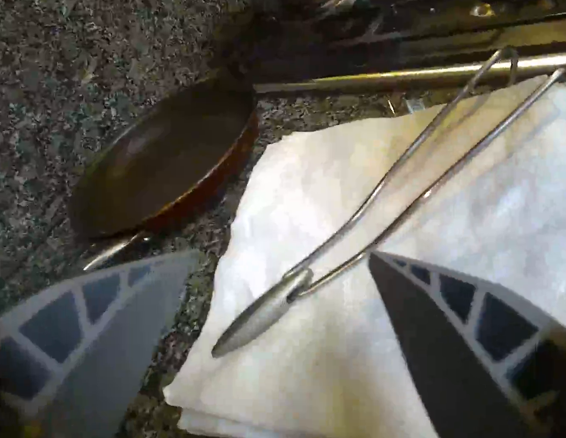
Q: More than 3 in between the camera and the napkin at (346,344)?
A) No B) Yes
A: B)
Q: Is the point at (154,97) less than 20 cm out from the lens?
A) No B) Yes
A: A)
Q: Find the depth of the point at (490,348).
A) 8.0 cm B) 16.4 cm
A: A)
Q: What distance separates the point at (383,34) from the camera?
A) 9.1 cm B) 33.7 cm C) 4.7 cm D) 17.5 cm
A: B)
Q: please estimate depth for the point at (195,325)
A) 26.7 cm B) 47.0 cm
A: A)
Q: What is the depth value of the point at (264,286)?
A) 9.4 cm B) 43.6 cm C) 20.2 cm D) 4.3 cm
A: C)
